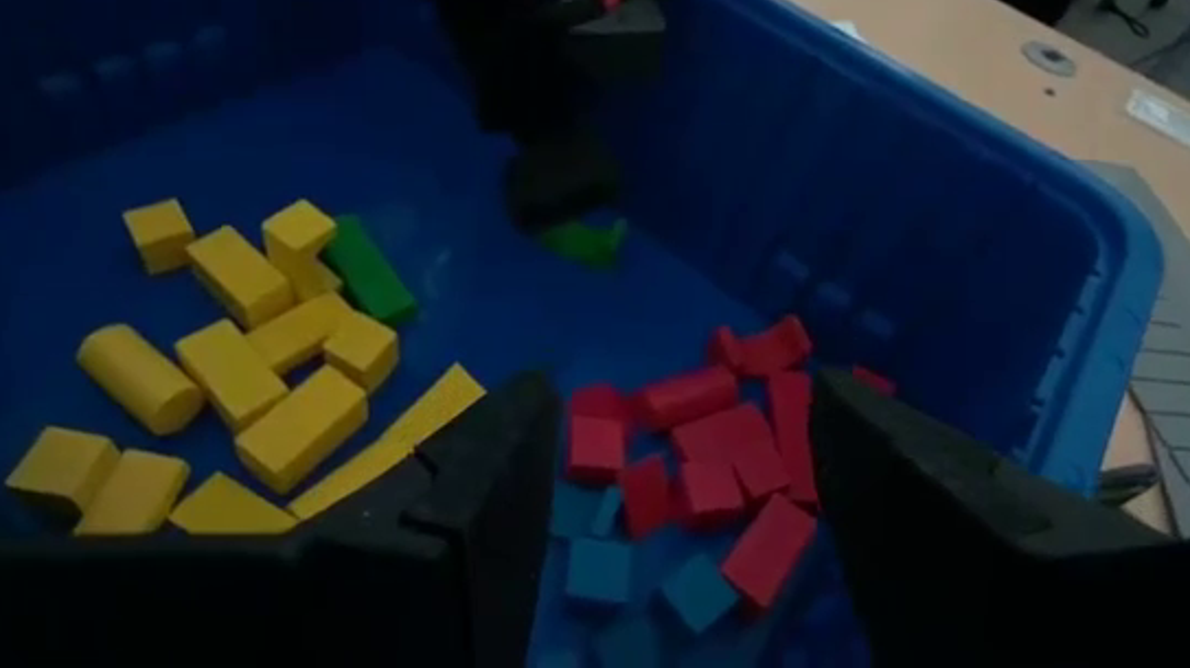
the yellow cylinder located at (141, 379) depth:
358 millimeters
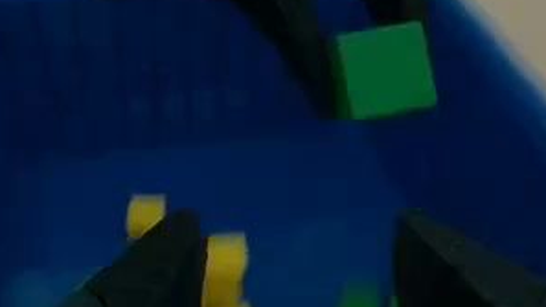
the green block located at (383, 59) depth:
220 millimeters
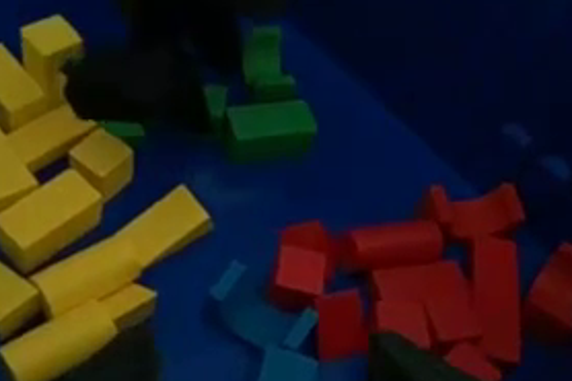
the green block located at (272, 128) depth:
463 millimeters
